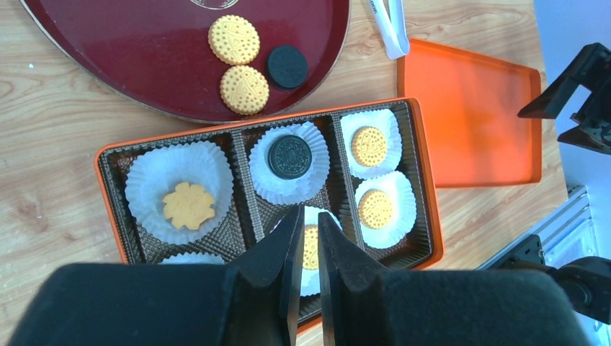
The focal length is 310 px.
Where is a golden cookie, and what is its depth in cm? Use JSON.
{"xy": [189, 202], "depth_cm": 27.6}
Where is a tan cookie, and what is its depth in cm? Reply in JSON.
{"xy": [245, 88], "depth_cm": 30.6}
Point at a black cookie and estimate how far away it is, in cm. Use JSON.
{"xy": [289, 156], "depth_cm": 32.2}
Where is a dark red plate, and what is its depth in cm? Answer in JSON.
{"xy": [136, 41], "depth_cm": 27.2}
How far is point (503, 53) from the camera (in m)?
0.52
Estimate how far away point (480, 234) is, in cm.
49.4
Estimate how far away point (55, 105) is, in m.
0.25
